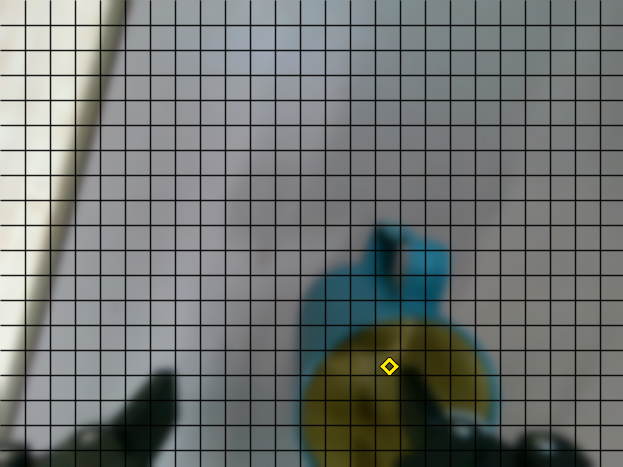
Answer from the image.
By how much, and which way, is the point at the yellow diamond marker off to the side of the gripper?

right: 2.2 inches

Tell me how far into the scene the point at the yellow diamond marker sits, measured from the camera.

roughly 8.6 inches

